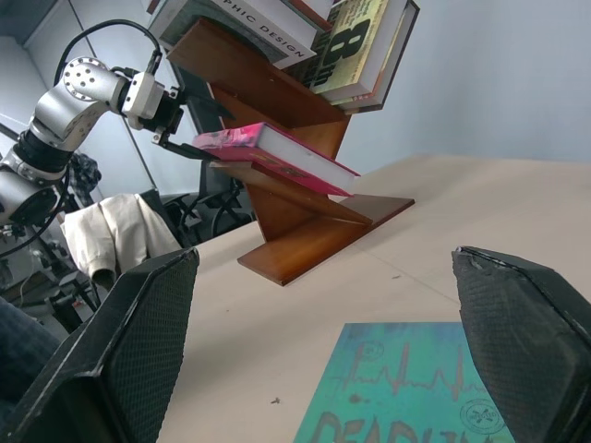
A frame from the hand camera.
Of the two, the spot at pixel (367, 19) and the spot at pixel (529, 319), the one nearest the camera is the spot at pixel (529, 319).
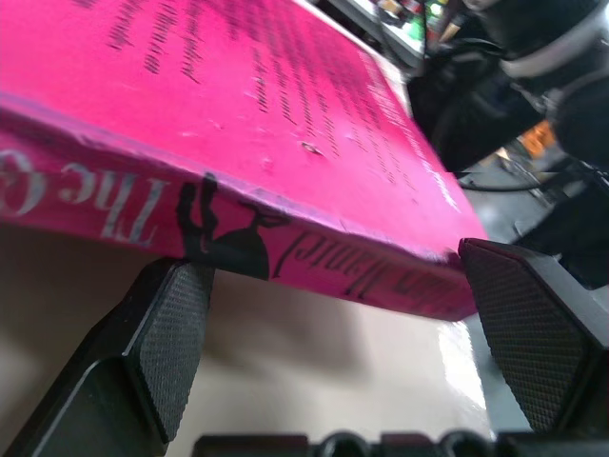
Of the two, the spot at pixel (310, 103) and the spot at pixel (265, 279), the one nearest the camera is the spot at pixel (265, 279).
